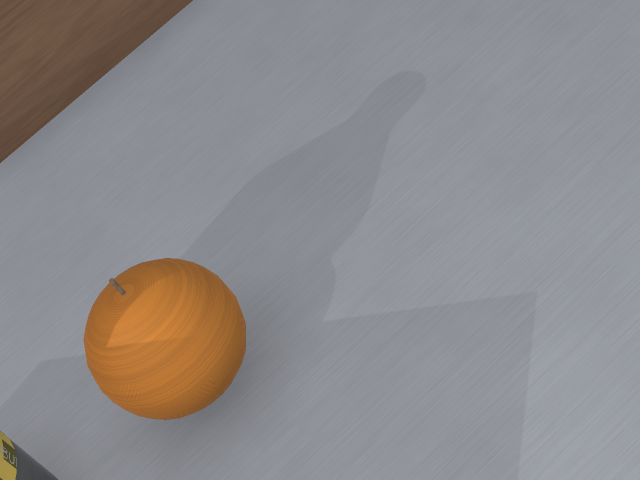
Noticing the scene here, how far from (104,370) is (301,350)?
0.096 metres

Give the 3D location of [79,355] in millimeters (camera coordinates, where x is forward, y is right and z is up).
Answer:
(621, -136, -65)

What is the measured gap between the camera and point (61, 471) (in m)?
0.564

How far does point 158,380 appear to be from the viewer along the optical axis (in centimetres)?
50.0

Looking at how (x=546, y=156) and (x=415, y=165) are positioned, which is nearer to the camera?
(x=546, y=156)

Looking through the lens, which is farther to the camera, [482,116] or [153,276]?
[482,116]

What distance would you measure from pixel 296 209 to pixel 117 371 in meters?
0.157

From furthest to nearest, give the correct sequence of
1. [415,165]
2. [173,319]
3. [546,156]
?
[415,165], [546,156], [173,319]

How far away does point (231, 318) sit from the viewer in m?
0.518

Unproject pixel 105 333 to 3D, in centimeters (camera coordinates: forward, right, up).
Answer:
(50.7, -9.9, -4.3)

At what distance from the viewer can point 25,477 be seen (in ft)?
1.712

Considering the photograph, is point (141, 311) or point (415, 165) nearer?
point (141, 311)

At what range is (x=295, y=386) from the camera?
1.722 ft

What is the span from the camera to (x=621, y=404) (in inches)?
17.08

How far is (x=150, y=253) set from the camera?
0.653 metres

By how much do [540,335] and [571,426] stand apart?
5.0 centimetres

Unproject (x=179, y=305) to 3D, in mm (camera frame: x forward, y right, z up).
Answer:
(503, -64, -30)

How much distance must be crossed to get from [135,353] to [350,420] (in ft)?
0.334

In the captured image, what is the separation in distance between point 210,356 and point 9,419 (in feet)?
0.554

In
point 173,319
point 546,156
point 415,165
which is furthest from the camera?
point 415,165

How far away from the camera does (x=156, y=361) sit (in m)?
0.497

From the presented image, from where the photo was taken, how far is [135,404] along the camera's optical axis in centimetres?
51.1

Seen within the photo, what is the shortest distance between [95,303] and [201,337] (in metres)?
0.060
